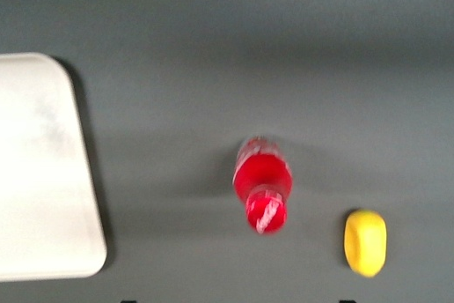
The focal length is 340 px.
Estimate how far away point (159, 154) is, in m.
0.393
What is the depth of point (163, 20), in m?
0.350
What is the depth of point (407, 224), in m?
0.426
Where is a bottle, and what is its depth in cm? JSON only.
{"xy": [262, 181], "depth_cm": 25.1}
